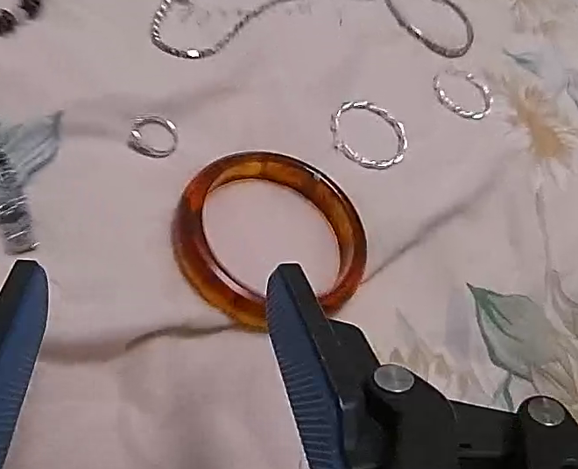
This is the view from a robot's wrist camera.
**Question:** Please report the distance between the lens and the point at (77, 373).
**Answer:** 15.9 cm

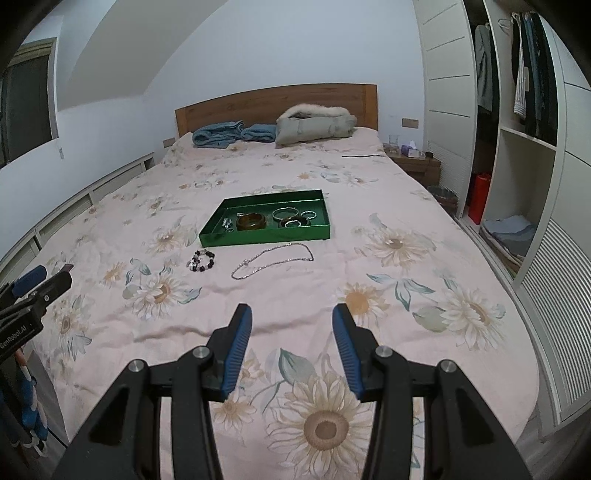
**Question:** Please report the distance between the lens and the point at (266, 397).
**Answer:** 22.8 cm

